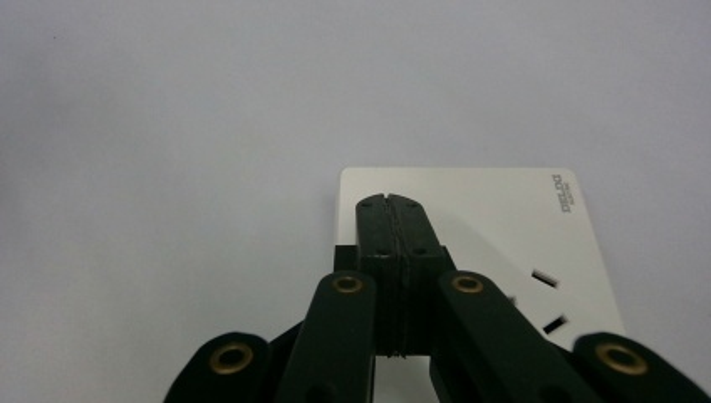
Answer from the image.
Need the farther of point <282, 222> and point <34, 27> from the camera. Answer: Point <34, 27> is the farther one.
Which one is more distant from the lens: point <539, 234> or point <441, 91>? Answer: Point <441, 91> sits farther back.
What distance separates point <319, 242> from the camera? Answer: Looks like 14.7 centimetres.
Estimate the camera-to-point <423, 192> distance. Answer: I'd say 12.8 centimetres.
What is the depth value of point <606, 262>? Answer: I'd say 13.9 centimetres.
